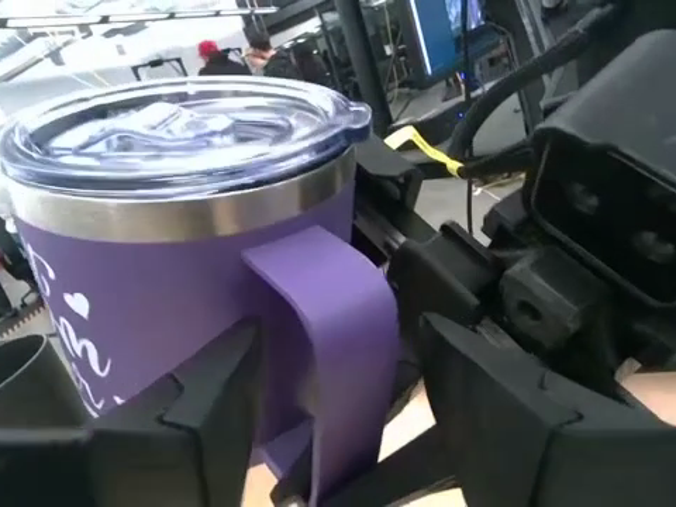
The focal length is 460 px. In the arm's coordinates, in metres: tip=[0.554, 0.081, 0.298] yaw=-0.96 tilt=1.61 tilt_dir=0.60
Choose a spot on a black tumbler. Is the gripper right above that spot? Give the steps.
Black tumbler: at (10, 389)
Going straight down, the gripper lands at: (342, 337)
Error right in the image ≈ -0.166 m
Error up in the image ≈ 0.087 m (as if seen from straight overhead; perspective puts the point's pixel below the landing spot)
Image right, in the arm's axes = (cos(yaw), sin(yaw)) = (cos(-0.96), sin(-0.96)) = (0.574, -0.819)
Image up, in the arm's axes = (-sin(yaw), cos(yaw)) = (0.819, 0.574)
Move = error right × image right + error up × image up = -0.166 × (0.574, -0.819) + 0.087 × (0.819, 0.574) = (-0.024, 0.186) m
Target = tip + move = (0.554, 0.081) + (-0.024, 0.186) = (0.530, 0.267) m
Length of the move = √((-0.024)² + 0.186²) = 0.188 m
Lined up (within 0.02 m)? 0.188 ≥ 0.02, so no
